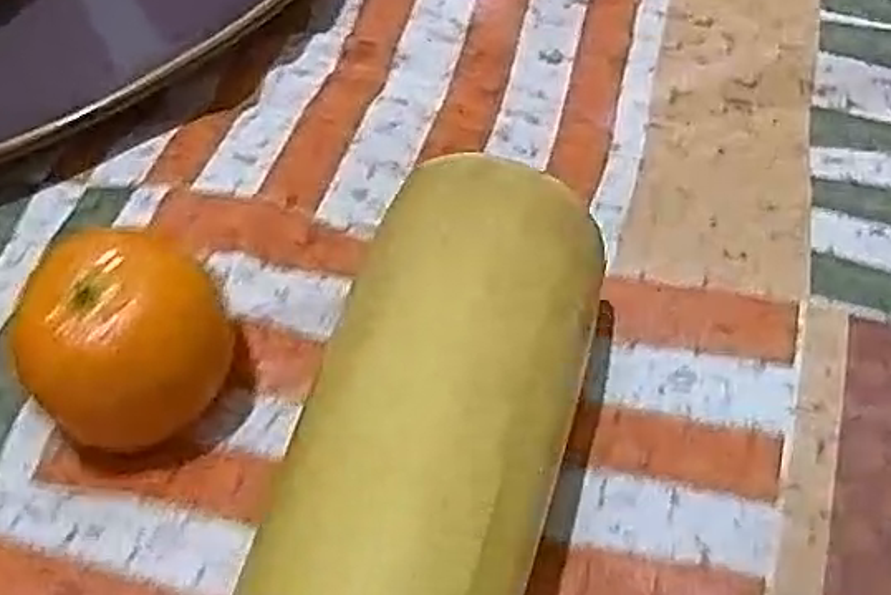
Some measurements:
**What's the straight distance from the orange @ [118, 322] over to the purple plate @ [110, 7]?**
~133 millimeters

**Please report the distance between the lens and the purple plate @ [110, 7].**
~238 millimeters

**How wide does the orange @ [118, 322] measure?**
~32 millimeters

**Give me the depth of the orange @ [118, 322].**
~145 millimeters

